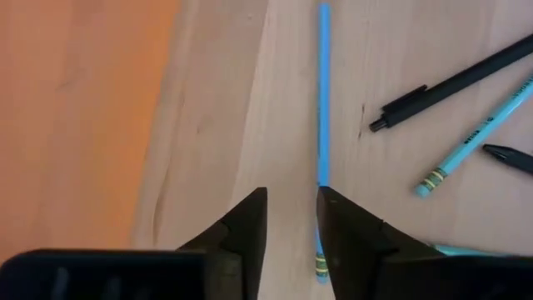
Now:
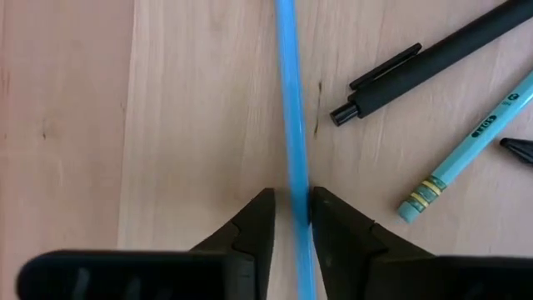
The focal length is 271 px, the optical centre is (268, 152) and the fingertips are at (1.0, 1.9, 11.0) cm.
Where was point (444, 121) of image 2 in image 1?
[444, 133]
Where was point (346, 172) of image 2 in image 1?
[379, 163]
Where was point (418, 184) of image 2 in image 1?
[428, 173]
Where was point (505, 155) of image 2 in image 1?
[487, 155]
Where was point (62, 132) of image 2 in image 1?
[208, 129]
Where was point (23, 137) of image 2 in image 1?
[190, 133]
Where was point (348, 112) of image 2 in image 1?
[380, 124]
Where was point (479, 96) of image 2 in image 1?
[467, 117]
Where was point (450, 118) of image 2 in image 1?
[449, 131]
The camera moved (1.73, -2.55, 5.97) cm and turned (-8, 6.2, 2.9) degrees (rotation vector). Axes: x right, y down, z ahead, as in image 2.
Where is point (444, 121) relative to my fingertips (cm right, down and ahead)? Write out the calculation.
In image 1: (444, 133)
Lens distortion: small
Without the rotation = (444, 133) rotated by (8, -6.2, -2.9) degrees = (406, 89)
Disparity in x = 406 - 444 = -38 px
Pixels from centre = 406 - 268 = 138 px
Depth = (focal length × move right - pixels from centre × move ahead) / disparity = (271 × 1.73 - 138 × 5.97) / (-38) = (468.83 - 823.86) / (-38) = -355.03 / (-38) = 9.3 cm
Right of the camera = (x - centre x) × depth / focal length = (444 - 268) × 9.3 / 271 = 6.0 cm
Down from the camera = (y - centre y) × depth / focal length = (121 - 152) × 9.3 / 271 = -1.1 cm
Offset = (right, down, depth) - fingertips = (6.0, -1.1, 9.3) - (1.0, 1.9, 11.0) = (5.0, -3.0, -1.7) cm
Would closing now pinch that exact spot? no
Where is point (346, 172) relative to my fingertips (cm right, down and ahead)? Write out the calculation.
In image 1: (379, 163)
Lens distortion: small
Without the rotation = (379, 163) rotated by (8, -6.2, -2.9) degrees = (346, 121)
Disparity in y = 121 - 172 = -51 px
Pixels from centre = 121 - 152 = -31 px
Depth = (focal length × move down - pixels from centre × move ahead) / disparity = (271 × (-2.55) - (-31) × 5.97) / (-51) = (-691.05 - (-185.07)) / (-51) = -505.98 / (-51) = 9.9 cm
Right of the camera = (x - centre x) × depth / focal length = (346 - 268) × 9.9 / 271 = 2.8 cm
Down from the camera = (y - centre y) × depth / focal length = (172 - 152) × 9.9 / 271 = 0.7 cm
Offset = (right, down, depth) - fingertips = (2.8, 0.7, 9.9) - (1.0, 1.9, 11.0) = (1.8, -1.2, -1.1) cm
Would closing now pinch that exact spot? maybe
